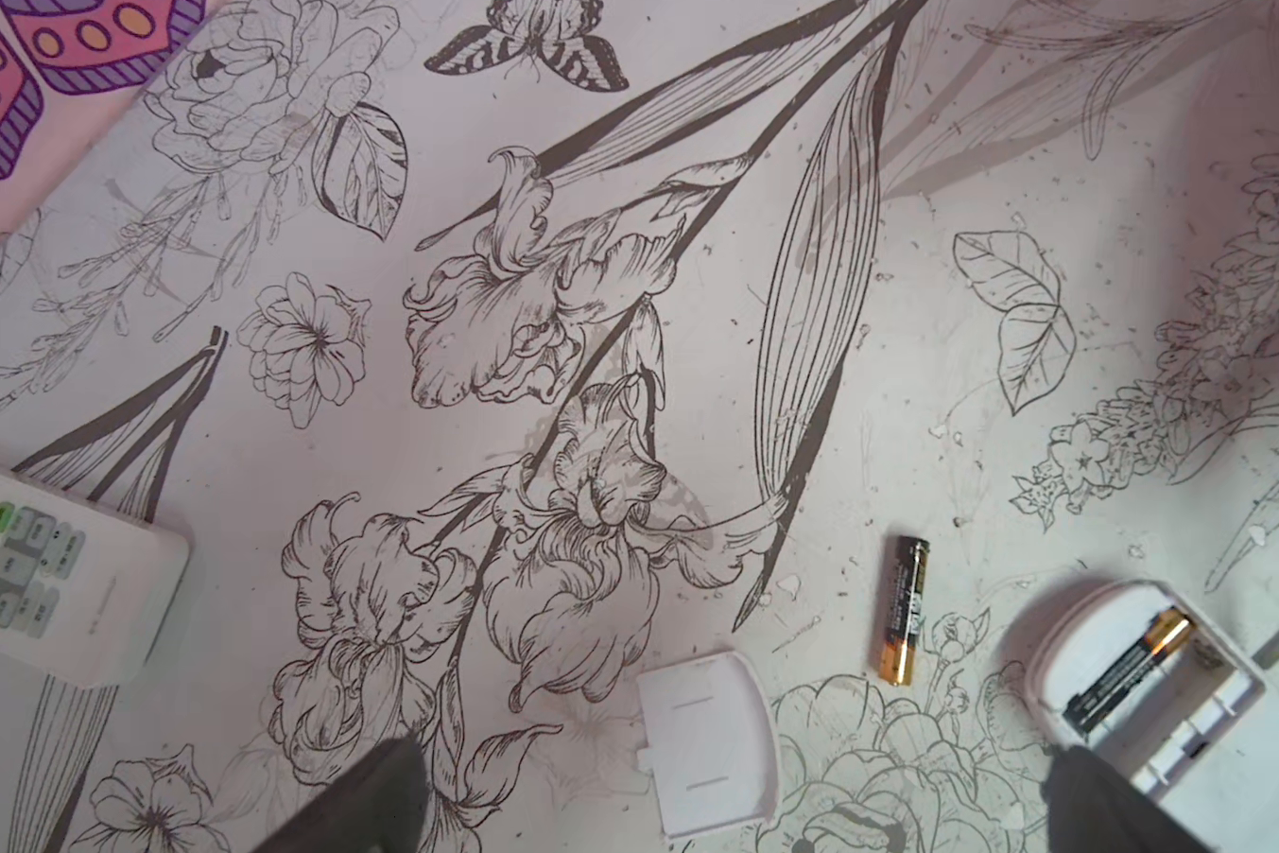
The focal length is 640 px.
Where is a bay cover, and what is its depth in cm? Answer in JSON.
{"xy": [710, 740], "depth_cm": 20.8}
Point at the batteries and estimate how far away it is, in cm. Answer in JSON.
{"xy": [1131, 671], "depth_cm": 19.3}
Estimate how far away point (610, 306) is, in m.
0.251
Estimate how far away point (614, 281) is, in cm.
25.3
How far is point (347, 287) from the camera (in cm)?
27.0
